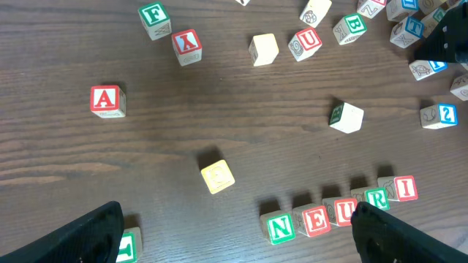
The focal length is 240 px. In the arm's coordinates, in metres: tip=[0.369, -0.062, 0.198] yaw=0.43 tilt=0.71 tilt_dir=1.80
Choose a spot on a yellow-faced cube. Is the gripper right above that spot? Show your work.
Yellow-faced cube: at (218, 177)
Going straight down, the gripper lands at: (204, 197)
Offset right in the image ~ 0.013 m
Offset up in the image ~ 0.023 m
Image right, in the arm's axes = (cos(yaw), sin(yaw)) = (cos(0.43), sin(0.43)) = (0.909, 0.417)
Image up, in the arm's axes = (-sin(yaw), cos(yaw)) = (-0.417, 0.909)
Move = offset right * image right + offset up * image up = 0.013 * (0.909, 0.417) + 0.023 * (-0.417, 0.909) = (0.002, 0.026) m
Goal = tip + move = (0.369, -0.062) + (0.002, 0.026) = (0.371, -0.036) m
Distance to move = sqrt(0.002**2 + 0.026**2) = 0.026 m
Lined up (within 0.02 m)? 0.026 >= 0.02, so no
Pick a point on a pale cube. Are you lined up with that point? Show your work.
Pale cube: at (304, 44)
Going straight down, the gripper lands at: (204, 197)
Offset right in the image ~ 0.126 m
Offset up in the image ~ 0.204 m
Image right, in the arm's axes = (cos(yaw), sin(yaw)) = (cos(0.43), sin(0.43)) = (0.909, 0.417)
Image up, in the arm's axes = (-sin(yaw), cos(yaw)) = (-0.417, 0.909)
Move = offset right * image right + offset up * image up = 0.126 * (0.909, 0.417) + 0.204 * (-0.417, 0.909) = (0.029, 0.238) m
Goal = tip + move = (0.369, -0.062) + (0.029, 0.238) = (0.398, 0.176) m
Distance to move = sqrt(0.029**2 + 0.238**2) = 0.240 m
Lined up (within 0.02 m)? 0.240 >= 0.02, so no
